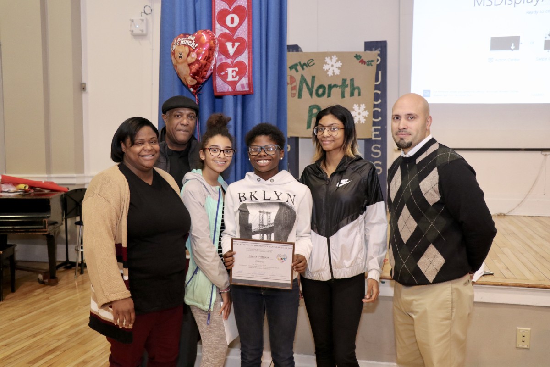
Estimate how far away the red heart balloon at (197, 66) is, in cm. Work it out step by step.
Endpoints: (194, 33), (194, 95)
Actual span: about 34.3 cm
Span in pixels = 95 - 33 = 62 px
Focal length: about 420 px
Distance from the camera = focal length * actual span / span in pixels = 420 * 34.3 / 62 = 232.4 cm
